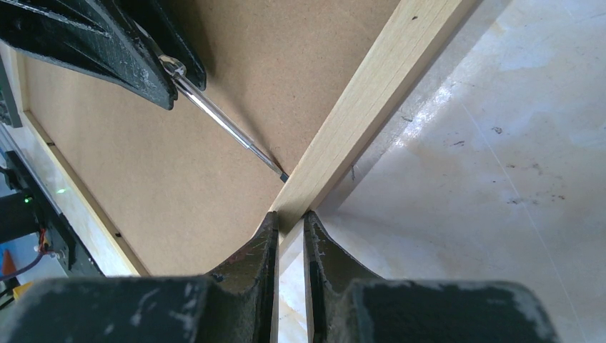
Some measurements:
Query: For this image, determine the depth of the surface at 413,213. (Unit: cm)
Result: 12.3 cm
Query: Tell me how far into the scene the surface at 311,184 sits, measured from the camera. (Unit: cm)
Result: 13.1 cm
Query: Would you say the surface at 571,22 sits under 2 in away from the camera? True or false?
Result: False
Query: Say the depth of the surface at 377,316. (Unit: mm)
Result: 33 mm
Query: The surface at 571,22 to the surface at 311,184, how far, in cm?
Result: 9.5 cm
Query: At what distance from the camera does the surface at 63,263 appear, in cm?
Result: 45.2 cm
